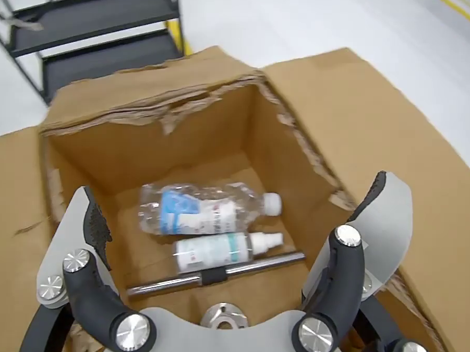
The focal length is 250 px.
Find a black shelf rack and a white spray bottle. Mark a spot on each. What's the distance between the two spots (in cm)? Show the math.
Black shelf rack: pixel (96, 10), depth ≈ 121.6 cm
White spray bottle: pixel (222, 248), depth ≈ 30.0 cm
Offset in the image plane ≈ 108.4 cm
Depth offset = 121.6 − 30.0 = 91.6 cm
Distance = √(offset in the image plane² + depth offset²) = √(108.4² + 91.6²) = 141.9 cm
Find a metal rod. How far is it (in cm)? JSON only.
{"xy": [217, 274], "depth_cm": 30.0}
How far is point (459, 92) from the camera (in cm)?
141.9
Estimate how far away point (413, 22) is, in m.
1.78
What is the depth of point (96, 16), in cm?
119.2
